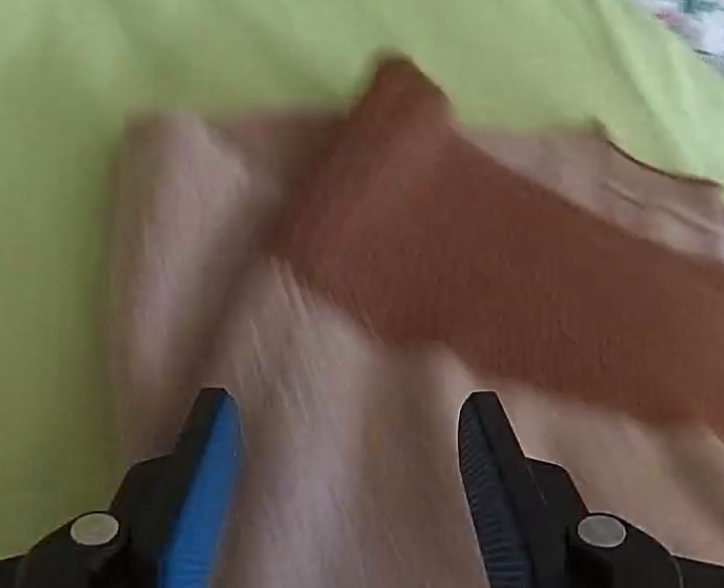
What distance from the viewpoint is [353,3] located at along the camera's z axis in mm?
241

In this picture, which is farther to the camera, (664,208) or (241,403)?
(664,208)

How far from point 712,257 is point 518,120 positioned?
12.0 cm

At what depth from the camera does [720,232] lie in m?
0.293

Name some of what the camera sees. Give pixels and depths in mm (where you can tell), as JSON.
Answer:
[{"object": "pale pink garment", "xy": [362, 586], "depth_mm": 133}, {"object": "brown ribbed band", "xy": [520, 291]}]

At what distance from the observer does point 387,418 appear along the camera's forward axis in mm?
156

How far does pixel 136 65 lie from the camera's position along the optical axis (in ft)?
0.621

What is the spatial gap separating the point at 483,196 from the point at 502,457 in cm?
12.1

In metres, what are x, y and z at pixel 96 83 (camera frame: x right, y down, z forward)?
(-0.082, -0.064, 0.181)

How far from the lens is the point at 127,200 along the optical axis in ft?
0.538

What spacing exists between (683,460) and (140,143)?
0.681 ft

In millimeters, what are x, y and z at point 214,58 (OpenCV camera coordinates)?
(-50, -79, 205)

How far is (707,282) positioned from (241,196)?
206 mm

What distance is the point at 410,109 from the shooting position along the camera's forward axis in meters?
0.190

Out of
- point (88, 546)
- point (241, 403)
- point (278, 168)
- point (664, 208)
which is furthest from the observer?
point (664, 208)

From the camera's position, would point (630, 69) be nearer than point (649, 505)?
No

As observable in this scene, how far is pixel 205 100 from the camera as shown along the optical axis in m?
0.198

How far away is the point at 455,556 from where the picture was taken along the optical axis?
0.140 m
